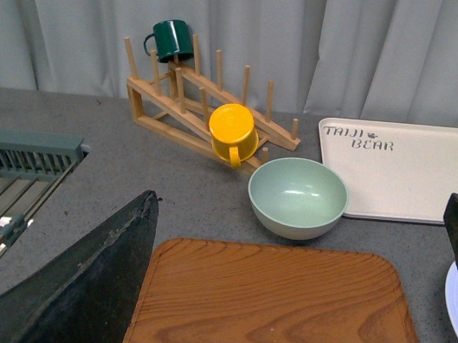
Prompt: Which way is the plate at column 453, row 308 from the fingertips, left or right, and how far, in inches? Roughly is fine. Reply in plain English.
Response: To line the gripper up with the plate at column 453, row 308, it needs to move 7 in right.

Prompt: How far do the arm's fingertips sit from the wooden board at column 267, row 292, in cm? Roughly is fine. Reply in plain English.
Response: The wooden board at column 267, row 292 lies roughly 32 cm from the fingertips.

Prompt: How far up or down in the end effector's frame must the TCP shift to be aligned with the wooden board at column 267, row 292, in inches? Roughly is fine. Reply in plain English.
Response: The TCP, moving up or down in the end effector's frame to center on the wooden board at column 267, row 292, needs to go 11 in down.

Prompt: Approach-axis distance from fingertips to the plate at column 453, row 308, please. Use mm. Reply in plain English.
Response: Only counting the approach direction, the plate at column 453, row 308 is forward of the fingertip plane by 148 mm.

